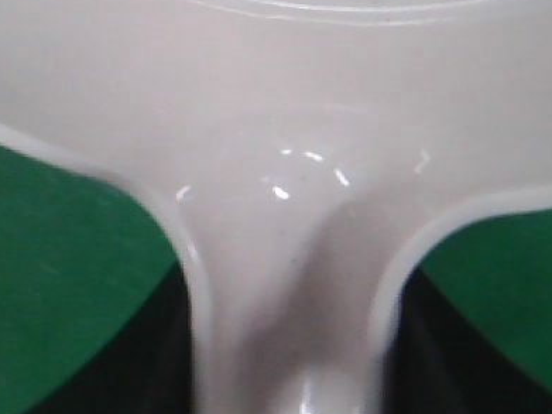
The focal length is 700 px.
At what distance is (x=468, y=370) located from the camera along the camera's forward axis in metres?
0.084

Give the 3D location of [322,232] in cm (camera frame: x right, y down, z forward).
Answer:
(0.7, 0.4, 10.6)

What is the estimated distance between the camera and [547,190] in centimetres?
11.0

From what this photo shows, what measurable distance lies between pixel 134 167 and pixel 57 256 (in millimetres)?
114

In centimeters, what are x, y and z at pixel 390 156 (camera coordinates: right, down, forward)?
(1.8, -0.8, 11.2)

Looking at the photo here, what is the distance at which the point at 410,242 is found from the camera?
3.97 inches

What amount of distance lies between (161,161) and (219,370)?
41 mm

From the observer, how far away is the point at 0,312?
0.234m

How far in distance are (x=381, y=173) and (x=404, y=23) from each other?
0.039 meters

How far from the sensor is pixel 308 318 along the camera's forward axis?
104 millimetres

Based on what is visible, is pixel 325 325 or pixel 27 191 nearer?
pixel 325 325

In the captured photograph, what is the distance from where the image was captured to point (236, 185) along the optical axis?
0.364 ft

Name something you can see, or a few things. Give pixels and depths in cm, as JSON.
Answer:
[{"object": "handle", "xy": [290, 387], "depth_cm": 10.1}]

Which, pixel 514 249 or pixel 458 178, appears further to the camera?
pixel 514 249

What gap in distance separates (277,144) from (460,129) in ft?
0.099

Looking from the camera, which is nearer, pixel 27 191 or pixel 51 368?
pixel 27 191

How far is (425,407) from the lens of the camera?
3.05 inches

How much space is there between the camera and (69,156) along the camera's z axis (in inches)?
4.38
